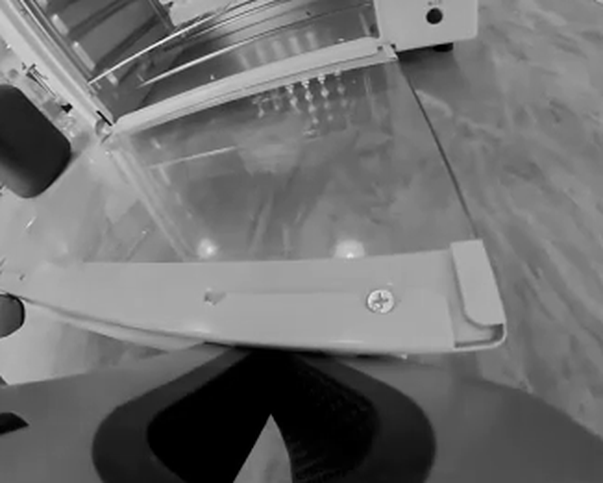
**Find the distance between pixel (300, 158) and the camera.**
191 mm

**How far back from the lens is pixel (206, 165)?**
221 mm

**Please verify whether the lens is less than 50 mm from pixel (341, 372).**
no

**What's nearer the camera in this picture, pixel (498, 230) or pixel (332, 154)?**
pixel (498, 230)

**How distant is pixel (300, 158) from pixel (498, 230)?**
131 mm

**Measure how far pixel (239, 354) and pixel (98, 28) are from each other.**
400 mm

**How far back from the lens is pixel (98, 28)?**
225 mm

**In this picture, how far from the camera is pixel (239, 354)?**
82 mm

